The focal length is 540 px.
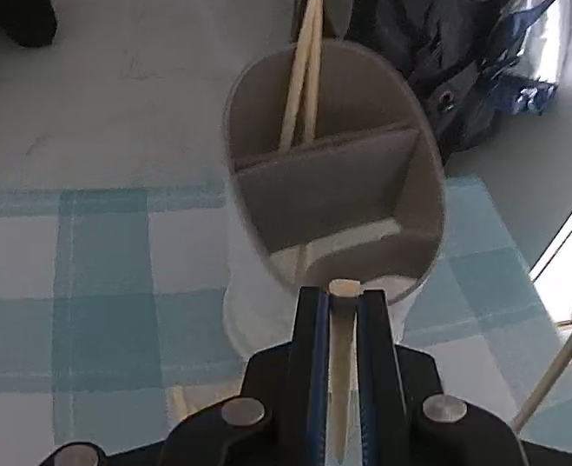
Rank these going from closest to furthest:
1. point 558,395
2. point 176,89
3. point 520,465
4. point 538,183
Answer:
point 520,465 → point 558,395 → point 538,183 → point 176,89

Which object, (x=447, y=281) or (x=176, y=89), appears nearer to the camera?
(x=447, y=281)

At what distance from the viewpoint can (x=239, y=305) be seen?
29.8 cm

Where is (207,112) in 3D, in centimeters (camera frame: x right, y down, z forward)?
(-17.8, -26.3, 116.2)

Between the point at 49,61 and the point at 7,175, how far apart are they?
401 millimetres

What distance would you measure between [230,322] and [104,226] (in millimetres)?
132

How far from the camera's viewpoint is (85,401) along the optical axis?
30.2cm

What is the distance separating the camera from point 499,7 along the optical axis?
1.570ft

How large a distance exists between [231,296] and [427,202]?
12.7cm

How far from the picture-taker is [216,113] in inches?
45.67

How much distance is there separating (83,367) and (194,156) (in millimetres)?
788

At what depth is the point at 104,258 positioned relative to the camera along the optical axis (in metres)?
0.37

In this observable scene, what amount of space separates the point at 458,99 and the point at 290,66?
1.141 ft

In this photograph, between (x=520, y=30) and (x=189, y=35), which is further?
(x=189, y=35)

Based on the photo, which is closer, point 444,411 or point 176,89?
point 444,411

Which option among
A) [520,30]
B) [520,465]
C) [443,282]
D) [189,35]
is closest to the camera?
[520,465]

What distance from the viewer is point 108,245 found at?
1.248ft

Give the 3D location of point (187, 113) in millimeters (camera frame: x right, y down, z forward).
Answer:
(-219, -258, 1147)

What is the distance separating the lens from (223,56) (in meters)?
1.31

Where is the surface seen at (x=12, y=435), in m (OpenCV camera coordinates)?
(-0.166, 0.124, 0.277)

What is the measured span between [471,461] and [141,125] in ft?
3.67

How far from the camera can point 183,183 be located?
3.326 ft

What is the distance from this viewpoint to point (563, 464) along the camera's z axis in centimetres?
6.8
